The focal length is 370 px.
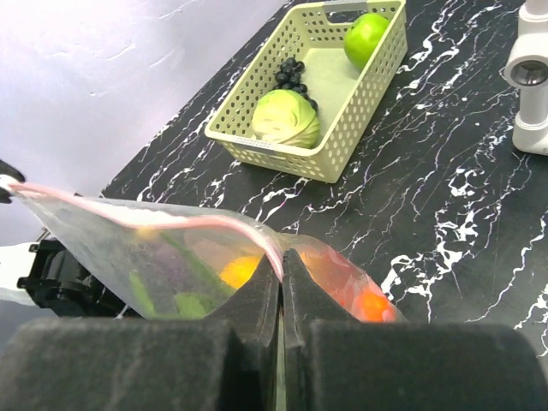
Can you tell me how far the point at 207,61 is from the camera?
0.817m

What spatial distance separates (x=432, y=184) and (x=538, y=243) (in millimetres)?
128

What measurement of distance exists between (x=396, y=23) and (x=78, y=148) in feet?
2.011

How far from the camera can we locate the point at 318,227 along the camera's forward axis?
484 millimetres

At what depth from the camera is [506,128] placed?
0.439 m

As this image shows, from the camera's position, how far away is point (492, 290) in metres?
0.355

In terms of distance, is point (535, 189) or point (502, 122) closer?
point (535, 189)

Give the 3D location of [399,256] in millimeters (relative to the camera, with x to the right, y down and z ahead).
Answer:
(142, 58, 415)

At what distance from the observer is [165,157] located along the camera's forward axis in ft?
2.352

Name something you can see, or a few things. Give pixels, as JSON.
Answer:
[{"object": "pinkish zipper", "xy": [220, 222]}]

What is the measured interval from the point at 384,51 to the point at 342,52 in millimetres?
149

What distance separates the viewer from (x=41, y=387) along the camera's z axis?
0.031 m

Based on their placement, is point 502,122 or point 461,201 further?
point 502,122

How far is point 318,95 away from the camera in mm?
613

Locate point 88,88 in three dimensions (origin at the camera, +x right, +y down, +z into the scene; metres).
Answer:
(-0.344, -0.217, 0.699)

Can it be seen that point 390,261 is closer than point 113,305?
Yes

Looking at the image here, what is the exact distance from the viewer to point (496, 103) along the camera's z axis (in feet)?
1.522

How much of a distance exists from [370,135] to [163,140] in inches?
16.75
